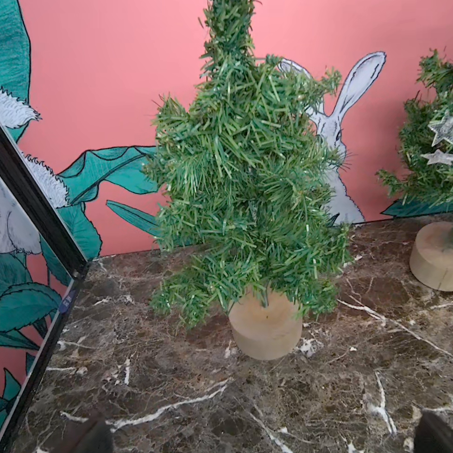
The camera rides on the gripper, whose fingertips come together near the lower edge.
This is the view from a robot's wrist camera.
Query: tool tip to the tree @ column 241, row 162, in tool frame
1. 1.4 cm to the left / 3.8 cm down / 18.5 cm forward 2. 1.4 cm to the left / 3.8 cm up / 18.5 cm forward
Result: 2
